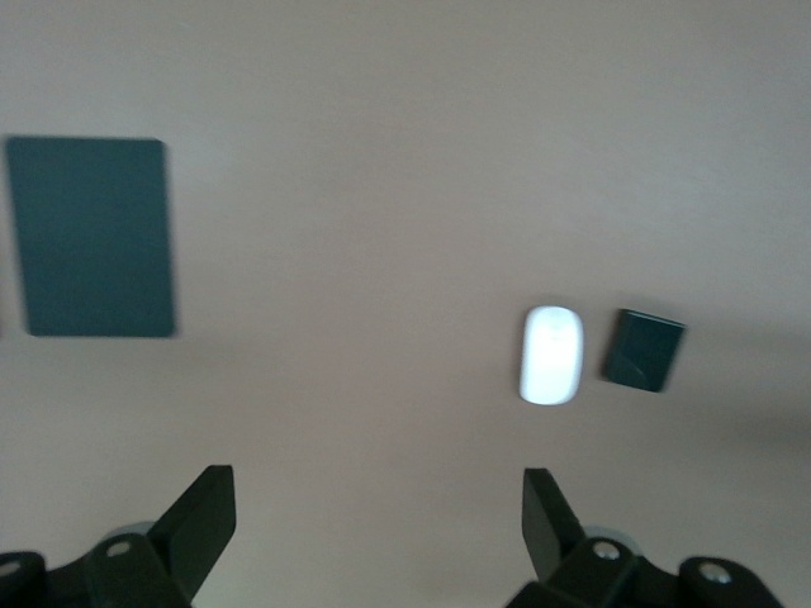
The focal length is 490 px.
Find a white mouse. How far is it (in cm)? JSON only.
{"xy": [553, 335], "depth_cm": 53.0}
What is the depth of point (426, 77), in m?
0.50
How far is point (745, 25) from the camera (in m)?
0.50
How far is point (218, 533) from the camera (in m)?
0.14
